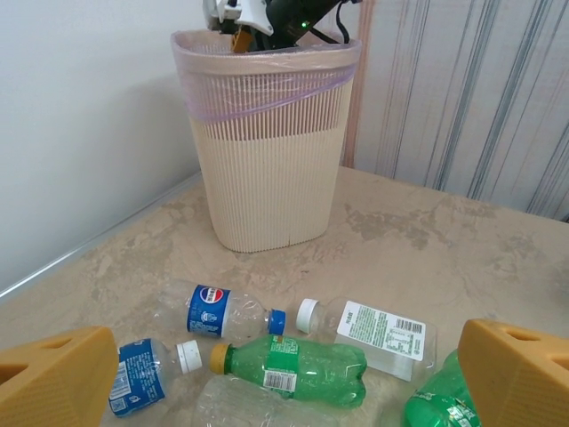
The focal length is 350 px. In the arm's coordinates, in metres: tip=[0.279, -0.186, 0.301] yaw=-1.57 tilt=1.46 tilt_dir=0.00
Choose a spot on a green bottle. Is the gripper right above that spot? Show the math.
Green bottle: at (303, 369)
Going straight down, the gripper lands: below the picture
Offset right in the picture ≈ 0.015 m
Offset up in the picture ≈ 0.139 m
Picture right, in the arm's axes = (cos(yaw), sin(yaw)) = (cos(-1.57), sin(-1.57)) = (0.001, -1.000)
Picture up, in the arm's axes = (-sin(yaw), cos(yaw)) = (1.000, 0.001)
Move = offset right · picture right + offset up · picture up = 0.015 · (0.001, -1.000) + 0.139 · (1.000, 0.001) = (0.139, -0.015) m
Goal = tip + move = (0.279, -0.186) + (0.139, -0.015) = (0.418, -0.201) m
Length of the move = √(0.139² + (-0.015)²) = 0.140 m
Lined up (within 0.02 m)? 0.140 ≥ 0.02, so no
